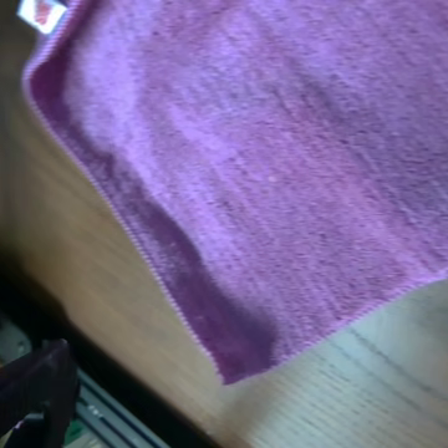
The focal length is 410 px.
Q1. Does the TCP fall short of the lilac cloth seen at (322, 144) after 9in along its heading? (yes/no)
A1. no

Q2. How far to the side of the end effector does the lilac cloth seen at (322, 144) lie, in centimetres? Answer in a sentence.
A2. Measured left/right from the fingertips, the lilac cloth seen at (322, 144) sits 2.3cm right.

